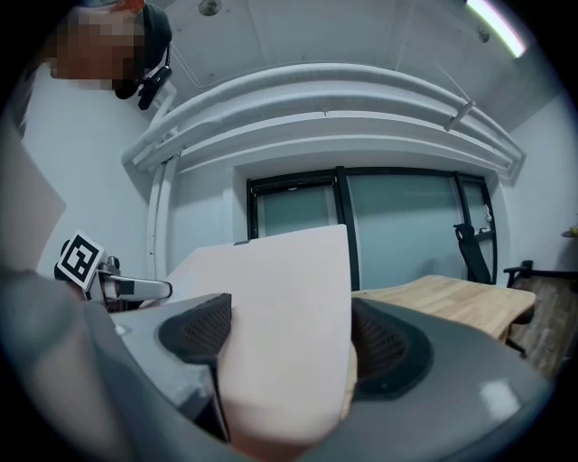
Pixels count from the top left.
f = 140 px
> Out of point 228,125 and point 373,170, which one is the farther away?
point 373,170
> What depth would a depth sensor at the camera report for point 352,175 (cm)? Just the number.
127
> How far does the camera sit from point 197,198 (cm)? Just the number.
112
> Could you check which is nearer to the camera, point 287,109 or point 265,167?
point 287,109
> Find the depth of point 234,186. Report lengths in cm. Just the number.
108
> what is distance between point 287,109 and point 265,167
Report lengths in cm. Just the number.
52
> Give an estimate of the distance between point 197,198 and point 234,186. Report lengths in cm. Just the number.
40
